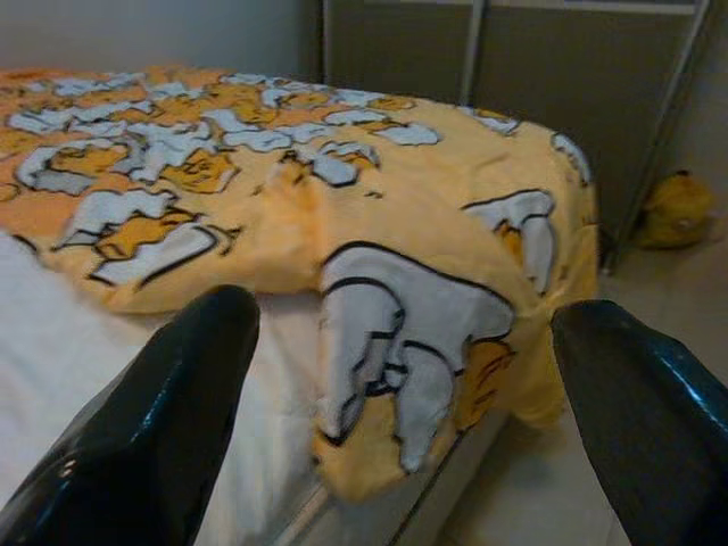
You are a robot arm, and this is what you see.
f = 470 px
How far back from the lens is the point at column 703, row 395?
The point at column 703, row 395 sits about 6.5 cm away.

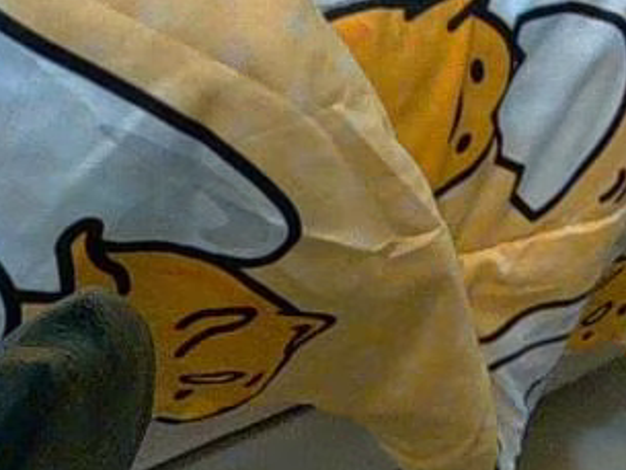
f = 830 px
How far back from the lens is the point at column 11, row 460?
The point at column 11, row 460 sits about 6.7 cm away.

